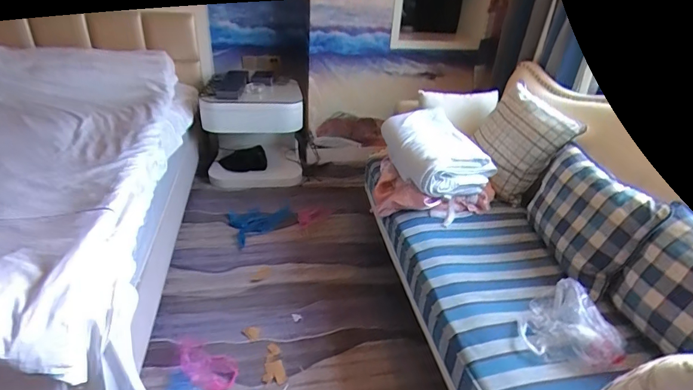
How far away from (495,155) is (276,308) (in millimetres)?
1086

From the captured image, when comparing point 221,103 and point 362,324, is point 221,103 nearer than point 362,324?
No

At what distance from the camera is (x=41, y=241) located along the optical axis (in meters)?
1.05

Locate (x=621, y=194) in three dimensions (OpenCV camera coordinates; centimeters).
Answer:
(78.9, -0.3, 117.5)

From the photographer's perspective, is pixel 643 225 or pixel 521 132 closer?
pixel 643 225

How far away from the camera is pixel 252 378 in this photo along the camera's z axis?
1.39 meters

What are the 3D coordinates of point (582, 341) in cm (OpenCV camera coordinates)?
(58.6, 36.3, 101.9)

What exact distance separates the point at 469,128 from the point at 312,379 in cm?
128.2

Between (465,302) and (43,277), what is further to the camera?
(465,302)

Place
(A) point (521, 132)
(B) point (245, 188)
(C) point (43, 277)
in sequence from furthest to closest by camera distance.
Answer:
(B) point (245, 188) → (A) point (521, 132) → (C) point (43, 277)

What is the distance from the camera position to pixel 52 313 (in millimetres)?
906

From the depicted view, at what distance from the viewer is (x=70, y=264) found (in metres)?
1.03

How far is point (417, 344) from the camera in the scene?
1518mm

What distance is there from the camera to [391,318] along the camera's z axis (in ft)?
5.28

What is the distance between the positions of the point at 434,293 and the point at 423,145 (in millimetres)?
639

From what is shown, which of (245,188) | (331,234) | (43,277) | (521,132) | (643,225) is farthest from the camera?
(245,188)

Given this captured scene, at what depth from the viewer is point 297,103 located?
7.359 feet

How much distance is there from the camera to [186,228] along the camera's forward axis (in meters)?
2.11

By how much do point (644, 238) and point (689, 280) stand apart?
0.16 m

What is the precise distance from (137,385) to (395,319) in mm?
904

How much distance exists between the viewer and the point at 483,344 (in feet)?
3.52

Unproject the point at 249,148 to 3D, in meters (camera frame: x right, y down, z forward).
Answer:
(-0.644, -0.311, 2.718)

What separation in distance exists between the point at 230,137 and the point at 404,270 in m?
1.54
